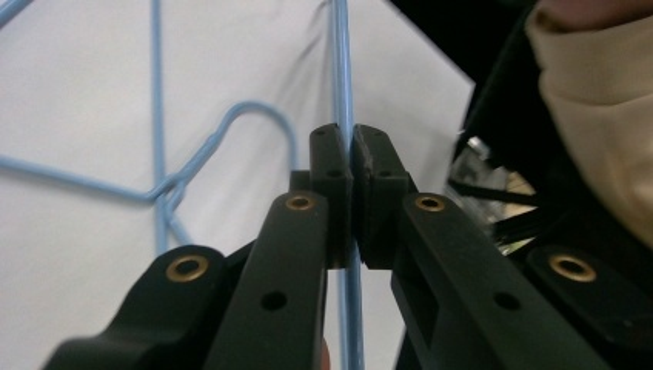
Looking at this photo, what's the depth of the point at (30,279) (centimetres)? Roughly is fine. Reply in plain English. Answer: Approximately 13 centimetres.
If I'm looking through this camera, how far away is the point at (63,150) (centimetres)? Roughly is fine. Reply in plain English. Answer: Maybe 16 centimetres.
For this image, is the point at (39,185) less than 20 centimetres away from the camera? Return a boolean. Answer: True
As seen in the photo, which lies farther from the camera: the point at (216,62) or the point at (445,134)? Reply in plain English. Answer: That would be the point at (445,134).
